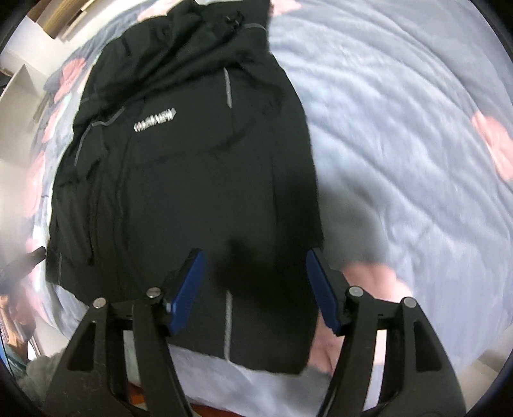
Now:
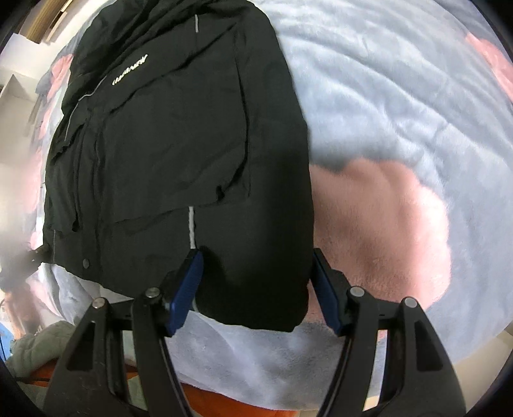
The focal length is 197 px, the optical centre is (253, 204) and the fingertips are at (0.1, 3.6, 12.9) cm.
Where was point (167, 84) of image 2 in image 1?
[202, 164]
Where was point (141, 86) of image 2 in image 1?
[172, 154]
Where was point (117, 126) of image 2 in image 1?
[145, 186]
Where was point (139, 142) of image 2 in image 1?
[171, 212]
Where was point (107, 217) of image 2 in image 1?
[133, 270]
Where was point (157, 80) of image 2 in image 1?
[190, 155]
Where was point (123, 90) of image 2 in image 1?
[148, 145]
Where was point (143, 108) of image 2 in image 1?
[175, 179]
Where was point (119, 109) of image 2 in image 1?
[146, 169]
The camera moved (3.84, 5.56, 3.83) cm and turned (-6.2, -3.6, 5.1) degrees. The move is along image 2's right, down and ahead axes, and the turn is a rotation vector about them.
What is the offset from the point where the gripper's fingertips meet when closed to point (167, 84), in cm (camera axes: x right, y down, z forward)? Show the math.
Match in image 1: (202, 164)
Lens distortion: too large to triangulate
Depth by eye: about 15.7 cm
Right of the camera: about -8.7 cm
Down from the camera: about -12.1 cm
From the fingertips = (right, down, depth) - fingertips = (-8.7, -12.1, 15.7) - (0.1, 3.6, 12.9) = (-8.8, -15.7, 2.8) cm
Would the fingertips close on that exact spot? no
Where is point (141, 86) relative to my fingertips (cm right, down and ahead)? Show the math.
Match in image 1: (172, 154)
Lens distortion: too large to triangulate
Depth by eye: about 17.3 cm
Right of the camera: about -13.2 cm
Down from the camera: about -13.9 cm
From the fingertips = (right, down, depth) - fingertips = (-13.2, -13.9, 17.3) - (0.1, 3.6, 12.9) = (-13.3, -17.5, 4.4) cm
Would the fingertips close on that exact spot? no
